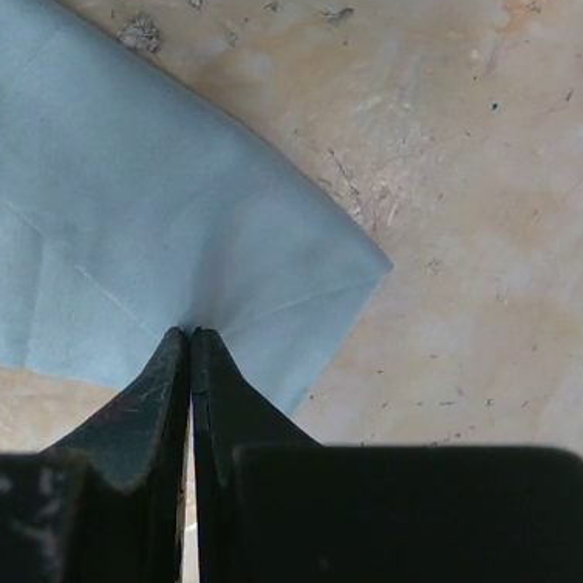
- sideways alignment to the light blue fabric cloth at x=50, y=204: 0.03 m left
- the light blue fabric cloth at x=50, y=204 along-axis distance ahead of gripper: 0.02 m
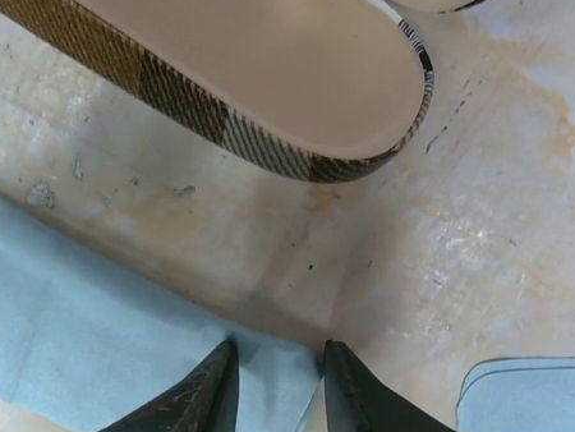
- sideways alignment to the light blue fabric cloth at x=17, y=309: 0.08 m left
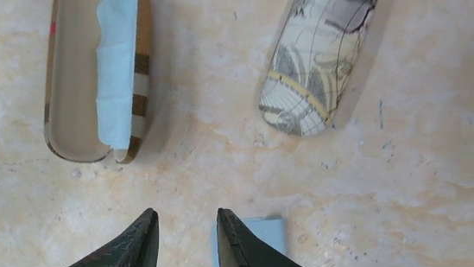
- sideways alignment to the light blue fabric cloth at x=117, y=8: 0.07 m left
